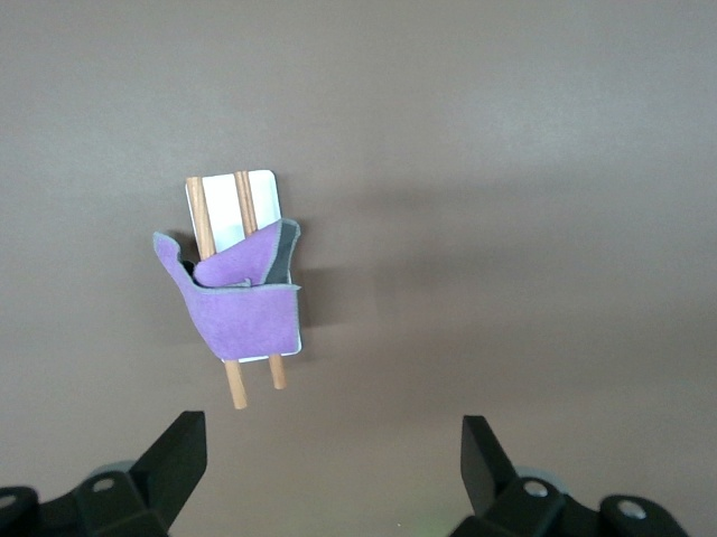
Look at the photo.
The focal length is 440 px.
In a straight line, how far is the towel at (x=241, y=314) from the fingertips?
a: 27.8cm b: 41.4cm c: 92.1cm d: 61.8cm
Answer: a: 27.8cm
